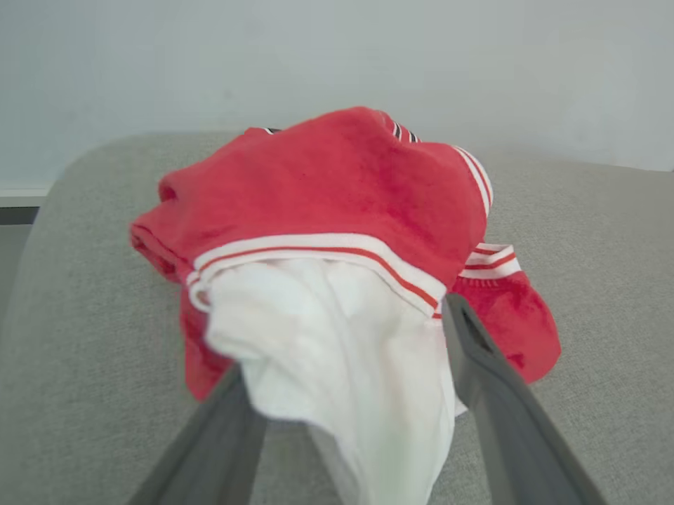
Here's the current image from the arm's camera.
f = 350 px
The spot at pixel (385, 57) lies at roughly 480 mm from the camera.
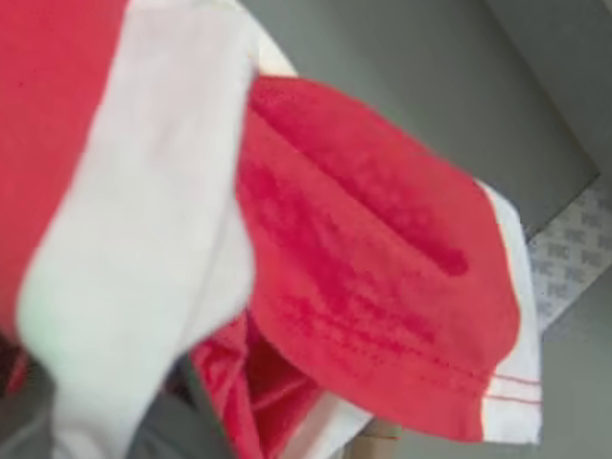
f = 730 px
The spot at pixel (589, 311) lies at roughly 429 mm from the camera.
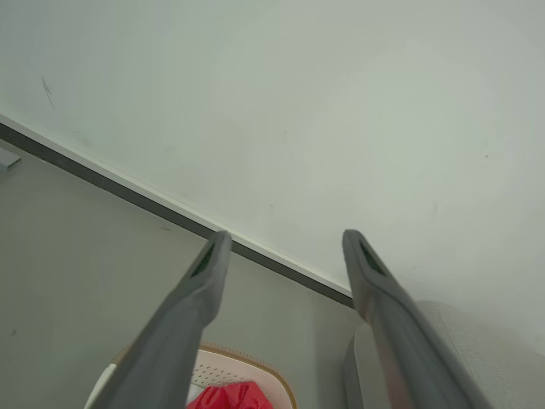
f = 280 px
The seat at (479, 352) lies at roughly 480 mm from the camera.
